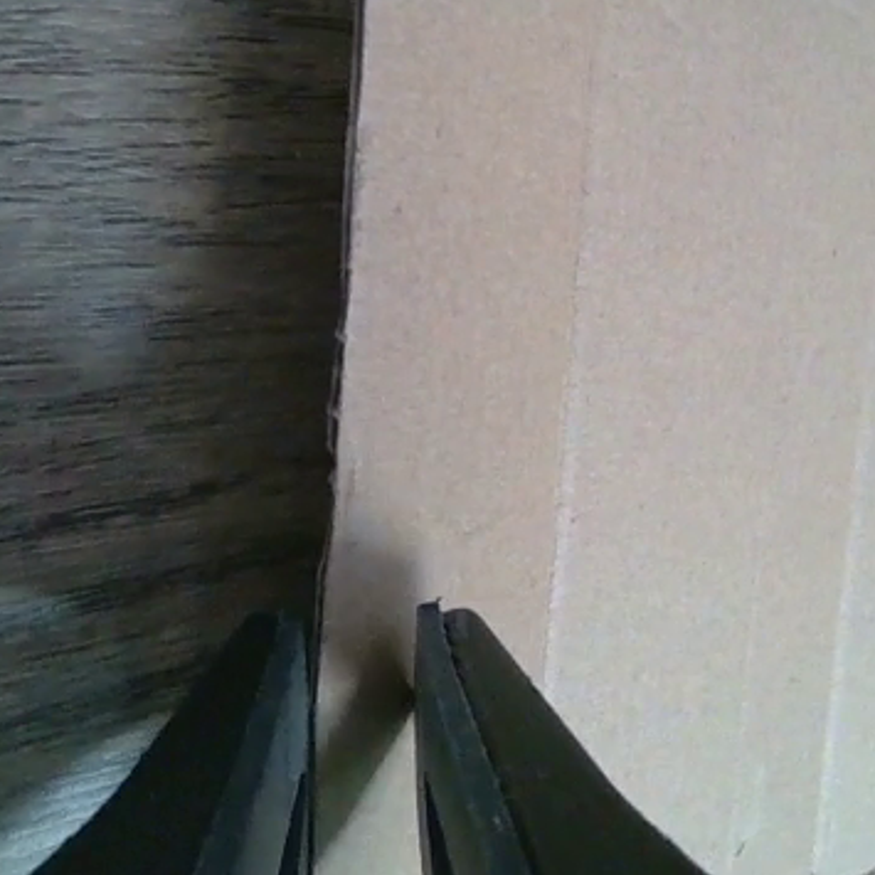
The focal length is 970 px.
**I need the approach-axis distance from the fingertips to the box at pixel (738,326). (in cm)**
7.1 cm.

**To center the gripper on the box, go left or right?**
Right.

